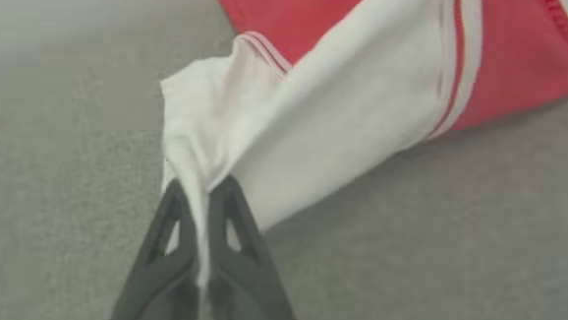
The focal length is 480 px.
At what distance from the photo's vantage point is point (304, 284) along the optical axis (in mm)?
168

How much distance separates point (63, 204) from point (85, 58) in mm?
113

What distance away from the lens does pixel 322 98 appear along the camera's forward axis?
0.443 ft

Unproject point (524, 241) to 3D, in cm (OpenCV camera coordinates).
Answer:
(8.4, 2.9, 18.0)

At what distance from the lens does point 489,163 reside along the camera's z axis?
204 millimetres

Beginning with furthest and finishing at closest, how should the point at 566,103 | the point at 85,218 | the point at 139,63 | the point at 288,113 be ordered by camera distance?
the point at 139,63 > the point at 566,103 > the point at 85,218 > the point at 288,113

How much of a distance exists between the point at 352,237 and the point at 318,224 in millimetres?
13

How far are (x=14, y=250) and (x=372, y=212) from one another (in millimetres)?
140

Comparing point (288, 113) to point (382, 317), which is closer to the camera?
point (288, 113)

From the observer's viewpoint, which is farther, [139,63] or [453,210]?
[139,63]

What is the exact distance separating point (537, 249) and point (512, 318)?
0.030 meters

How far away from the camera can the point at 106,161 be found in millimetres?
209

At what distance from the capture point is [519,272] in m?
0.172

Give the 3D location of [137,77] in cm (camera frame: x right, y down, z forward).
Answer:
(-8.0, -4.5, 25.3)

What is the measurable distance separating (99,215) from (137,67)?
0.103m

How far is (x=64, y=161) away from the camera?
21.0cm

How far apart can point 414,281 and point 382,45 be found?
0.263ft

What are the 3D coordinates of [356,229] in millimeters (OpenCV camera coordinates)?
(26, 26, 182)

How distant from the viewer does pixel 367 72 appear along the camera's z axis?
14.4cm

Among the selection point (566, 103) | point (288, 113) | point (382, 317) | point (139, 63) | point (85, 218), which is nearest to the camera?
point (288, 113)

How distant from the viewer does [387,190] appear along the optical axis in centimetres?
19.5

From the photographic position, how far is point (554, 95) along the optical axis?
21.9 centimetres

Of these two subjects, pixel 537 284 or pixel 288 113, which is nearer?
pixel 288 113
